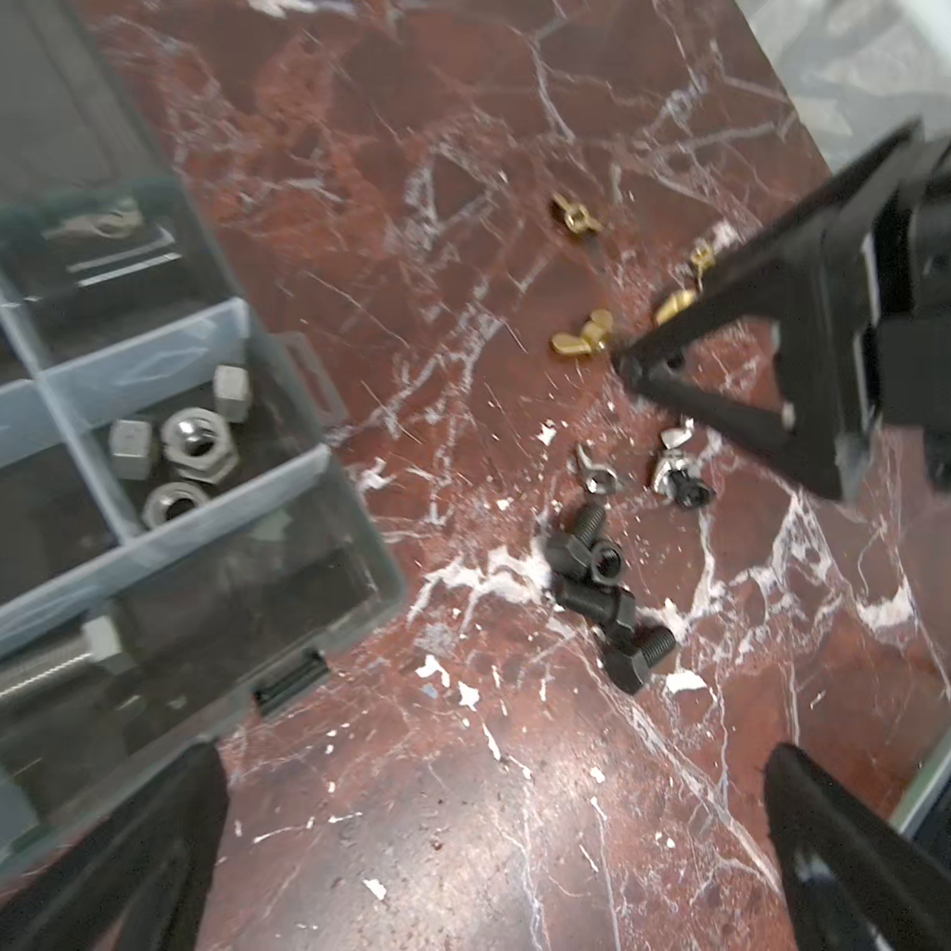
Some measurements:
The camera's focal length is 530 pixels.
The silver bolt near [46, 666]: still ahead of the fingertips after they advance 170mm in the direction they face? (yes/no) No.
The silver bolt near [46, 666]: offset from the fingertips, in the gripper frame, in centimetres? 16.4 to the left, 5.9 down, 8.5 forward
